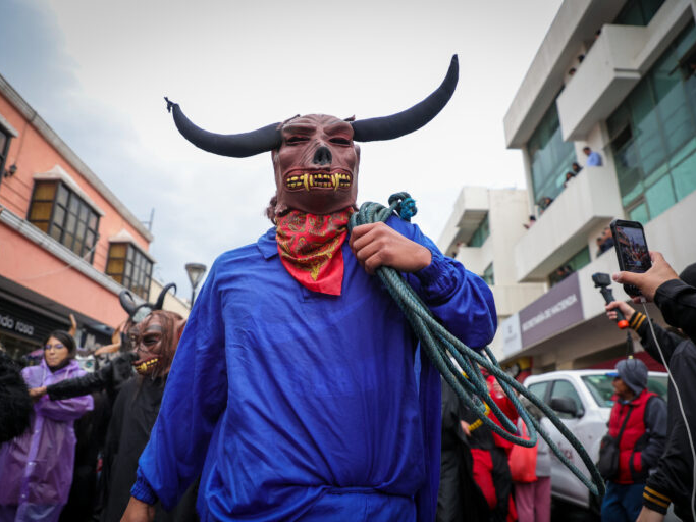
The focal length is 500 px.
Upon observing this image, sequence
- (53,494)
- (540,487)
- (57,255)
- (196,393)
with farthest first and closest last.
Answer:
1. (57,255)
2. (540,487)
3. (53,494)
4. (196,393)

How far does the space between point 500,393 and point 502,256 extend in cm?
1999

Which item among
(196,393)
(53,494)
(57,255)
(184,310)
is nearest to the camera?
(196,393)

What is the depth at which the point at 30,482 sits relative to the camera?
14.3ft

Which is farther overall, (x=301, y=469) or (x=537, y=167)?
(x=537, y=167)

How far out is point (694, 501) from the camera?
2.25 meters

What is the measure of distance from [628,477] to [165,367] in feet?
13.4

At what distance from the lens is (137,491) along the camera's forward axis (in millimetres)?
1563

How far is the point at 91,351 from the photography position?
7.44 meters

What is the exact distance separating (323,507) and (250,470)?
0.68 feet

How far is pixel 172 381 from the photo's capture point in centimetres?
168

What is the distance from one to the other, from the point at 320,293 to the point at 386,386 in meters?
0.33

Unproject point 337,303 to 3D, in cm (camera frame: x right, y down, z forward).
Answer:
(-3, 13, 150)

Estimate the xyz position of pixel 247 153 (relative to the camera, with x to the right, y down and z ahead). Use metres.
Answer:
(-0.38, -0.40, 1.88)

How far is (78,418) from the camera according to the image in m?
5.45

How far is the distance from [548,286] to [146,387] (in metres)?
17.8

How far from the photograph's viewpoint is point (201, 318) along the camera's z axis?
1729 mm

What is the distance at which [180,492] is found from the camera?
1.64 metres

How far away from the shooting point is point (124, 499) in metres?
3.31

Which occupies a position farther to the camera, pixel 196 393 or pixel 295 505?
pixel 196 393

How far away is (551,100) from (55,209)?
15445 mm

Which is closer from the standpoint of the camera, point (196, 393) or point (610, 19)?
point (196, 393)

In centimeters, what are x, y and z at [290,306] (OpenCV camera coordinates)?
(-17, 13, 150)
